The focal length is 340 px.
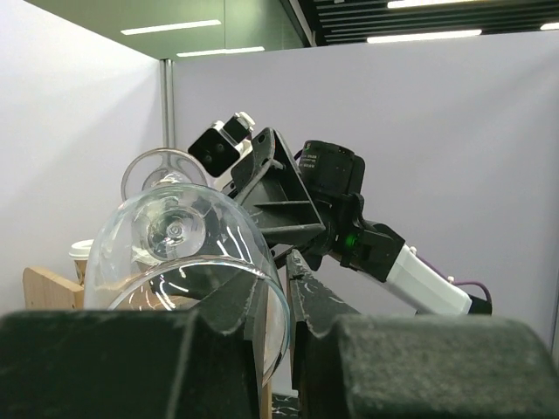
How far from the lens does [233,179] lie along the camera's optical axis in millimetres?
310

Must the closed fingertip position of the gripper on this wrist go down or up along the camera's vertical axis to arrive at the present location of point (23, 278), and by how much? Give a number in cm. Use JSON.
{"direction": "down", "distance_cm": 8.9}

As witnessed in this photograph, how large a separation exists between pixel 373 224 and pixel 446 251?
560 millimetres

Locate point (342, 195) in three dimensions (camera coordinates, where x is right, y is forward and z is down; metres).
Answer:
(0.066, 0.363, -0.019)

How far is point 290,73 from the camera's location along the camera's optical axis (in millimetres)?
875

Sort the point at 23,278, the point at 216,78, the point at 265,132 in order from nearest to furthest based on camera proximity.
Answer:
the point at 265,132 → the point at 23,278 → the point at 216,78

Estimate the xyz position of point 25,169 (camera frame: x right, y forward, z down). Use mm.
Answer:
(-461, 609, -78)

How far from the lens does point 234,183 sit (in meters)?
0.309

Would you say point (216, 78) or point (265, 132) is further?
point (216, 78)

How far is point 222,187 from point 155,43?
3.316 m

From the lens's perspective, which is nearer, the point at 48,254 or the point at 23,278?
the point at 23,278

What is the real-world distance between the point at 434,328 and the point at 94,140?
0.852 meters

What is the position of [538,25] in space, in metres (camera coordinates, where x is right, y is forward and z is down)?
(2.149, 2.816, -1.560)

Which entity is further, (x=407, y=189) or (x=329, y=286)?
(x=407, y=189)

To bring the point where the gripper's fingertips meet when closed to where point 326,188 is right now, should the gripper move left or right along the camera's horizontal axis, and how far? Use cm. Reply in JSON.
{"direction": "right", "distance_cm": 4.9}

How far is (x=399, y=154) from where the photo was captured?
83.6 centimetres

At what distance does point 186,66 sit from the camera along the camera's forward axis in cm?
94.5

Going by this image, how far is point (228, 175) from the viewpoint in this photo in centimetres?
33.8

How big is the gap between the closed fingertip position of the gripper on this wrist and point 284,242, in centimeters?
8.1

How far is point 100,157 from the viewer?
2.528ft

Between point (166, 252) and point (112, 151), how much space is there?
0.782 metres

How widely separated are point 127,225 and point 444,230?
0.841 m

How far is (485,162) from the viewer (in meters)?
0.790

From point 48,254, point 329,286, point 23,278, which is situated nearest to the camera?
point 329,286

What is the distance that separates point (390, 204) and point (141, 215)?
2.618 feet

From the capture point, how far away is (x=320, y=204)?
1.189 ft

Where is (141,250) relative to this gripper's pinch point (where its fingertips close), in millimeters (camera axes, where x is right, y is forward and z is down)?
(-49, -26, -5)
